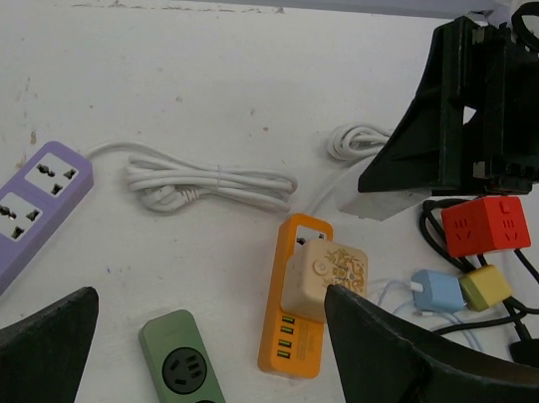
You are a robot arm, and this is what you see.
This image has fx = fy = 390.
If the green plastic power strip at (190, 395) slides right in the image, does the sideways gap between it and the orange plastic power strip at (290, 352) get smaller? Yes.
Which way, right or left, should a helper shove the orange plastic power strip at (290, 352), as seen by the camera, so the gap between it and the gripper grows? Right.
